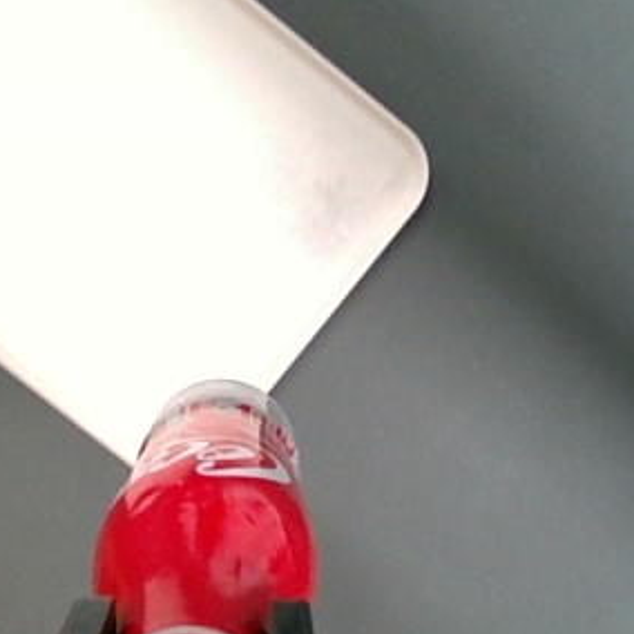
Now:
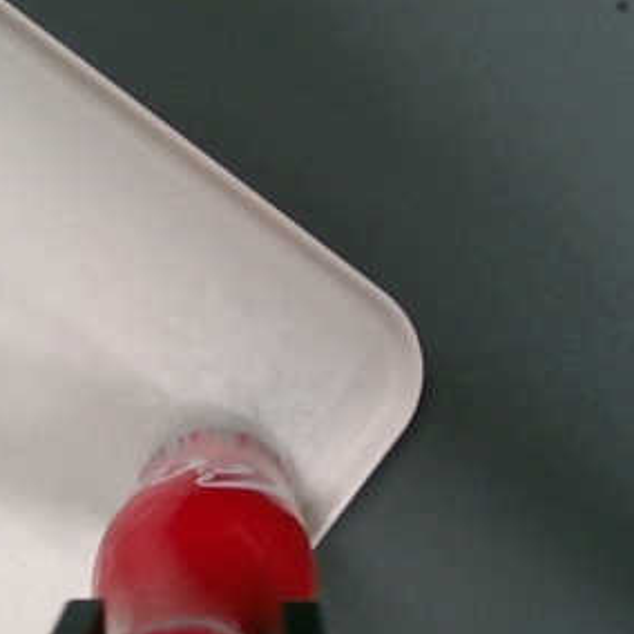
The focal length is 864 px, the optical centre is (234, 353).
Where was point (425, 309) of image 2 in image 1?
[432, 138]
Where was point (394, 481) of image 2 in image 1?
[408, 242]
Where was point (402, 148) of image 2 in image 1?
[420, 45]
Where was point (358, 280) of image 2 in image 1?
[391, 121]
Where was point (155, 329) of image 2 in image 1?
[272, 148]
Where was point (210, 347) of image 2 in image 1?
[304, 159]
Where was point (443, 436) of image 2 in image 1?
[438, 217]
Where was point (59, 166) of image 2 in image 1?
[220, 51]
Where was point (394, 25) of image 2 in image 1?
out of view
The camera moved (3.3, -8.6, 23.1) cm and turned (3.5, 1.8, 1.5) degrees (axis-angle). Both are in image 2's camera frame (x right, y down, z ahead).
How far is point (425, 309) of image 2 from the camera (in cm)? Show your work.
Match in image 1: (432, 138)
Lens distortion: small
With the camera's turn undone = (432, 138) rotated by (-3.5, -1.8, -1.5) degrees = (396, 190)
Shift in y = 190 - 309 = -119 px
Pixels from centre = 190 - 353 = -163 px
Depth = (focal length · move down - pixels from centre · move ahead) / shift = (864 · (-8.6) - (-163) · 23.1) / (-119) = (-7430.4 - (-3765.3)) / (-119) = -3665.1 / (-119) = 30.8 cm
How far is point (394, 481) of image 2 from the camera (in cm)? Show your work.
Match in image 1: (408, 242)
Lens distortion: small
With the camera's turn undone = (408, 242) rotated by (-3.5, -1.8, -1.5) degrees = (377, 292)
Shift in y = 292 - 481 = -189 px
Pixels from centre = 292 - 353 = -61 px
Depth = (focal length · move down - pixels from centre · move ahead) / shift = (864 · (-8.6) - (-61) · 23.1) / (-189) = (-7430.4 - (-1409.1)) / (-189) = -6021.3 / (-189) = 31.9 cm
